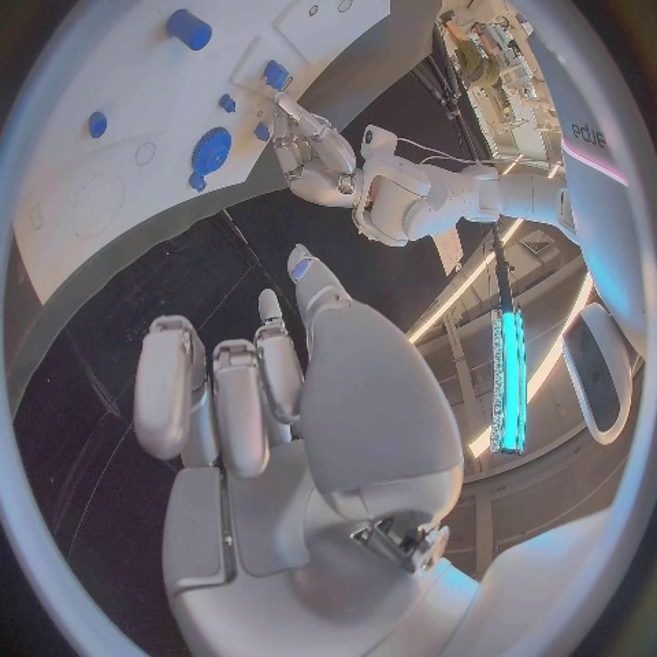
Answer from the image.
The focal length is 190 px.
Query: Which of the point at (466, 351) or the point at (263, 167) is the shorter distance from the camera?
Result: The point at (263, 167).
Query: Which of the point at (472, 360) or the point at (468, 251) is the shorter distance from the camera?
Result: The point at (468, 251).
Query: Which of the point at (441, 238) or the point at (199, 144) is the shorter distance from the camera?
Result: The point at (199, 144).
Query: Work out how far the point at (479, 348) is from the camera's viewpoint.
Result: 231.0 cm.
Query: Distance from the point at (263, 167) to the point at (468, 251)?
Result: 146.6 cm.
